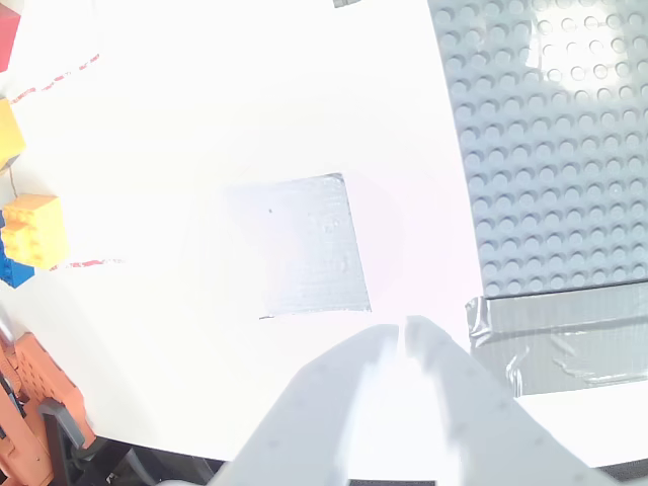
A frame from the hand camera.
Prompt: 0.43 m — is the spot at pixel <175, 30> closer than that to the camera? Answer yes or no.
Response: Yes.

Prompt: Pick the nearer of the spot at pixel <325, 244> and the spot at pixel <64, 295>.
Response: The spot at pixel <325, 244>.

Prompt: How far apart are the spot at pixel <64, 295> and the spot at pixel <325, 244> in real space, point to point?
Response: Approximately 0.17 m.

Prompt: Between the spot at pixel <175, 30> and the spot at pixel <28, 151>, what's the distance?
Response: Approximately 0.12 m.

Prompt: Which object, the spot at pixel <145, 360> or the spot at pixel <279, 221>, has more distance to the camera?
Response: The spot at pixel <145, 360>.

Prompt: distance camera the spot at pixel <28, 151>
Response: Approximately 0.24 m.

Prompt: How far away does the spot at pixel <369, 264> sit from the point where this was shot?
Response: Approximately 0.21 m.

